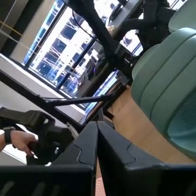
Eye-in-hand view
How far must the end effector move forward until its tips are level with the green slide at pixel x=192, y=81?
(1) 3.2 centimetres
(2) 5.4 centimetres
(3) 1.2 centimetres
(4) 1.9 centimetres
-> (2) 5.4 centimetres
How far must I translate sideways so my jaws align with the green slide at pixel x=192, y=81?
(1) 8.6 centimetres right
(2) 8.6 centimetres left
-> (1) 8.6 centimetres right
